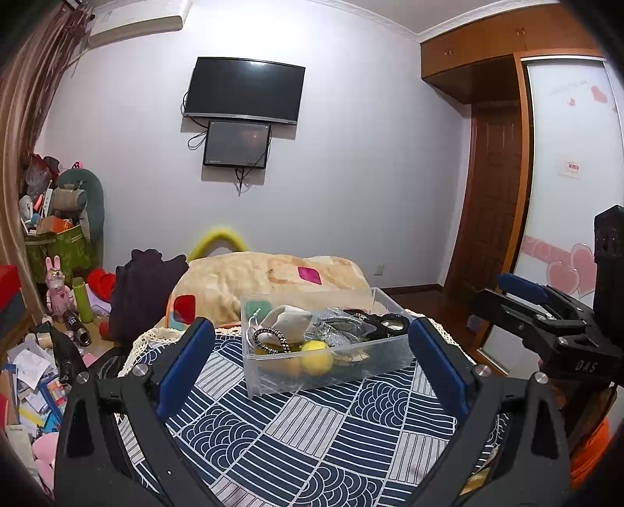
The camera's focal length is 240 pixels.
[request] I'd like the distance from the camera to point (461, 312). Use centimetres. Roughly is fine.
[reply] 190cm
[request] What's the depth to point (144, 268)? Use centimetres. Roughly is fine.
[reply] 66cm
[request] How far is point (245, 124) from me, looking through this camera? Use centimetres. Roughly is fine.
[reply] 127cm
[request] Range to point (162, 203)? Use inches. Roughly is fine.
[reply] 52in
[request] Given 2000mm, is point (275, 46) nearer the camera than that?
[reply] yes
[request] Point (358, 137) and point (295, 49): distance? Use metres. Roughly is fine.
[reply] 0.83m
